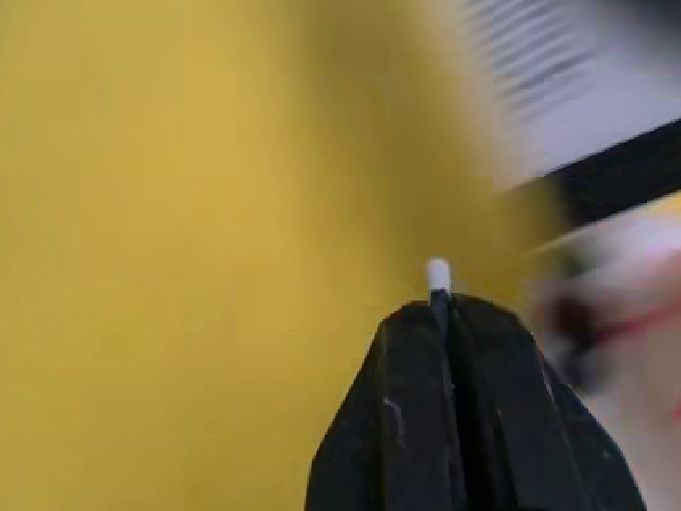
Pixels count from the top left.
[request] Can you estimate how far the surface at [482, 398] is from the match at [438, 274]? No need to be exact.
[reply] Around 4 centimeters, point to point.
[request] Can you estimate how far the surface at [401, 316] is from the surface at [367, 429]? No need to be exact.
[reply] Around 2 centimeters, point to point.
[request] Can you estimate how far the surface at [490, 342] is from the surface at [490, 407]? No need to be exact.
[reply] Around 1 centimeter, point to point.
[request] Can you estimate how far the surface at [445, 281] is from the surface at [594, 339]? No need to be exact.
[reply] Around 8 centimeters, point to point.
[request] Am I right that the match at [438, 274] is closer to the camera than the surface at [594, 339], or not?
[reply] Yes.
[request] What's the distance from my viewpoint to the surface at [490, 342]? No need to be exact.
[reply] The surface at [490, 342] sits about 8 centimeters away.
